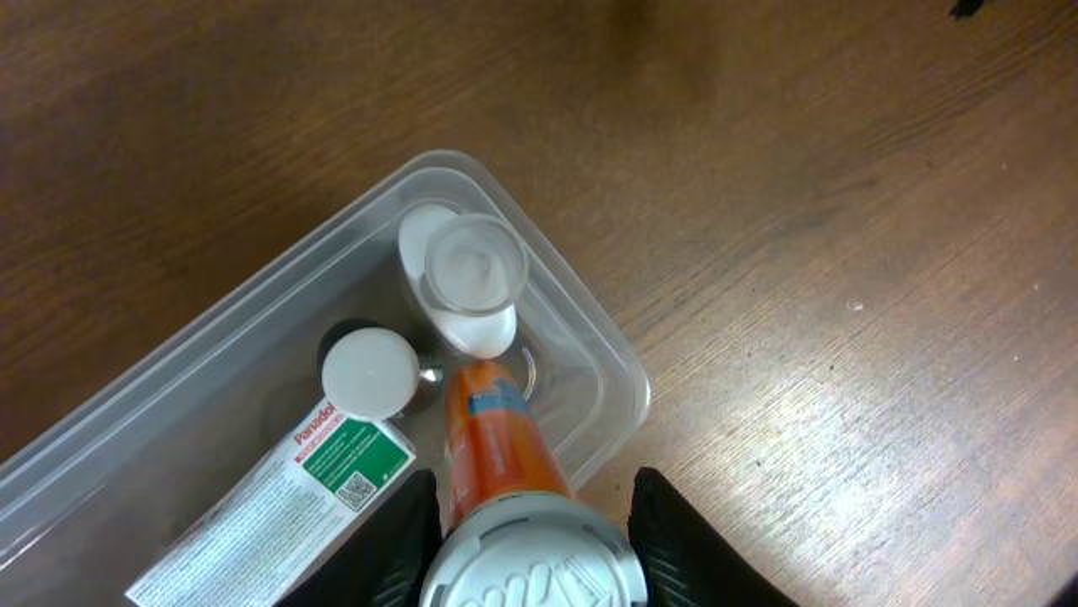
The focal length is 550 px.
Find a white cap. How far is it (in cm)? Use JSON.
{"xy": [373, 363], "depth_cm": 17.5}
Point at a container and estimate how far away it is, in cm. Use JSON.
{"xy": [122, 474], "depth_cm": 25.8}
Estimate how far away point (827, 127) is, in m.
0.356
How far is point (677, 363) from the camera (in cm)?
32.4
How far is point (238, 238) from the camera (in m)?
0.275
